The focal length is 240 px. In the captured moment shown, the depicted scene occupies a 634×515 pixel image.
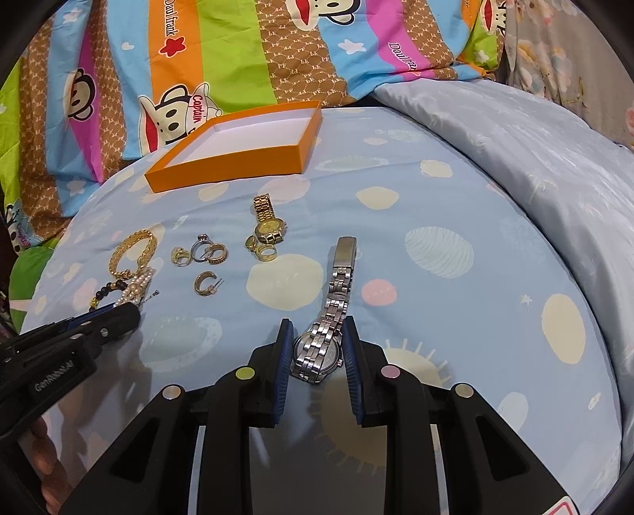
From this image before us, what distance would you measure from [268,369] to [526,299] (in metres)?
0.16

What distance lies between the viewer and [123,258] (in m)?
0.19

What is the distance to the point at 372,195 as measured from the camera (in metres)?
0.20

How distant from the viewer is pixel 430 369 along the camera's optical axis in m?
0.11

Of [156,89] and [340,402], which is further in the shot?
[156,89]

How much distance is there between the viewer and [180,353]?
12.6cm

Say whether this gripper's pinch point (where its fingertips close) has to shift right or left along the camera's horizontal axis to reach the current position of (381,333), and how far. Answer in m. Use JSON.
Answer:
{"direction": "right", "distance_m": 0.032}

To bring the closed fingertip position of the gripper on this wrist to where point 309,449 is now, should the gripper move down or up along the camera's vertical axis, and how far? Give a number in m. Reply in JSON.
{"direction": "down", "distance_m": 0.048}

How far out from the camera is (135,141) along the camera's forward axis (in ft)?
1.36

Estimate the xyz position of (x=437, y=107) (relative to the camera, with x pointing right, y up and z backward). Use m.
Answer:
(0.179, 0.240, -0.280)

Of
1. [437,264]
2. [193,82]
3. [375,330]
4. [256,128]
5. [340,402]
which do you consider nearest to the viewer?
[340,402]

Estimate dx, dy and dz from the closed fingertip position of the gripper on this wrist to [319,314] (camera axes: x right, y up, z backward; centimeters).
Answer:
(0.0, 1.0, -0.5)

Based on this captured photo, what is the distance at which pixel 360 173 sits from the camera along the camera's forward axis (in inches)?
8.77

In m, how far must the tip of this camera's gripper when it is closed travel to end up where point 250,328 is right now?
0.04

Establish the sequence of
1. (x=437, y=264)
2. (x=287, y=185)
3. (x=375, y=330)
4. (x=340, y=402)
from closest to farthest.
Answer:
1. (x=340, y=402)
2. (x=375, y=330)
3. (x=437, y=264)
4. (x=287, y=185)

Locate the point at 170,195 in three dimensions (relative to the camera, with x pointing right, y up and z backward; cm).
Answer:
(-17.6, 8.5, -24.7)

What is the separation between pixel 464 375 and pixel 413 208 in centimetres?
13.1

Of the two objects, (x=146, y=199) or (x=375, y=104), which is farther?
(x=375, y=104)

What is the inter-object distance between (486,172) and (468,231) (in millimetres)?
116

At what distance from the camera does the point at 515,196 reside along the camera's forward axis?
175 millimetres

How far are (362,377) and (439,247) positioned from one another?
0.374 feet

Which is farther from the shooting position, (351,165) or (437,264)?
(351,165)

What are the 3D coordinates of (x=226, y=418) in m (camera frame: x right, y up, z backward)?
(-0.026, -0.043, -0.057)

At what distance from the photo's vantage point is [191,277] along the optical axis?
0.536 feet

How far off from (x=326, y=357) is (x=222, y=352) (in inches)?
2.32

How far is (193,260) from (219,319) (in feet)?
0.20

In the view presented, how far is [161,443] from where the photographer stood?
0.140ft
